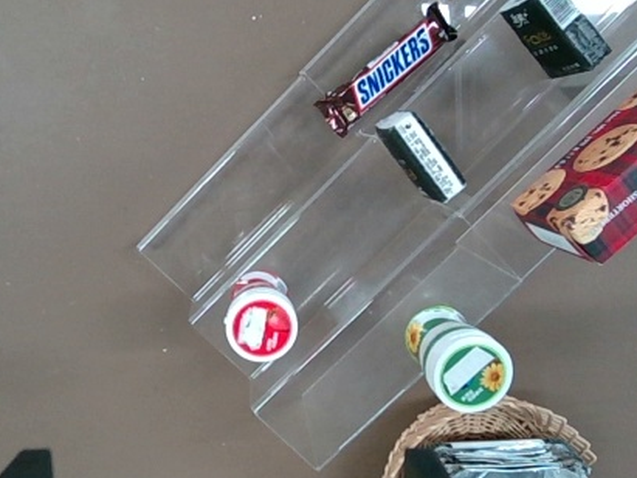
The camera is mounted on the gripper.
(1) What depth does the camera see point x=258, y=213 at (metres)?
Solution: About 0.601 m.
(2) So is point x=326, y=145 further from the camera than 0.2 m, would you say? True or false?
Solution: true
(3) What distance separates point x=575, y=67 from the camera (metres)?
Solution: It's 0.475 m away.
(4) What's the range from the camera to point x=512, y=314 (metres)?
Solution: Point x=512, y=314 sits about 0.641 m away.
